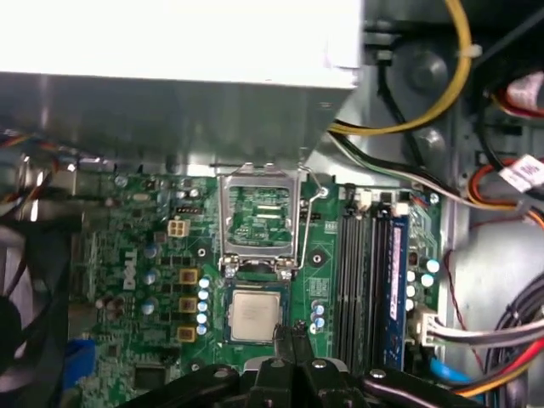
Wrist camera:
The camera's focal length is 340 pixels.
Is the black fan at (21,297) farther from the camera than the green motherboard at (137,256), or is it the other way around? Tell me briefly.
The green motherboard, by depth.

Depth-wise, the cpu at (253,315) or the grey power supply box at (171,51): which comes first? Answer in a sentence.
The grey power supply box is nearer.

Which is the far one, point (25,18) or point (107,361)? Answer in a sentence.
Point (107,361) is farther.

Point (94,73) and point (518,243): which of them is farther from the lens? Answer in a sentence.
That's point (518,243).

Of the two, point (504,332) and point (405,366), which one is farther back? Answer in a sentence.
Point (405,366) is farther.

